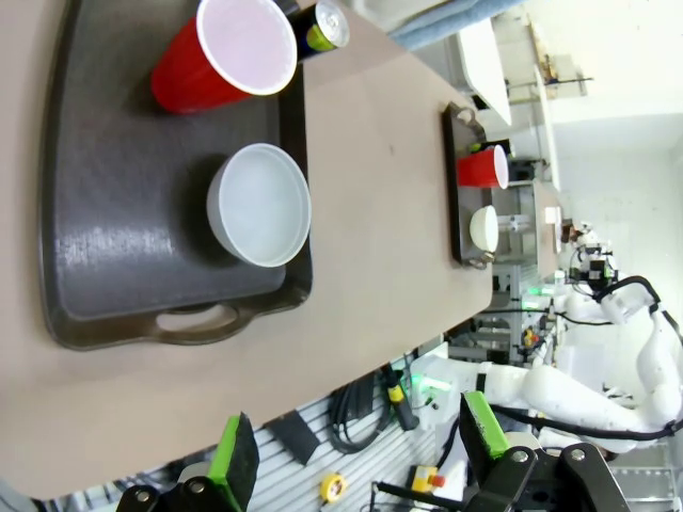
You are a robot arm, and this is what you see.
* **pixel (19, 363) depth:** 0.214 m
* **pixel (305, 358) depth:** 0.492 m
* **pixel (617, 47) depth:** 2.505 m
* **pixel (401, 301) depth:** 0.679 m
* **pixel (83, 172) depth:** 0.262 m
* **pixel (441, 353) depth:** 1.125 m
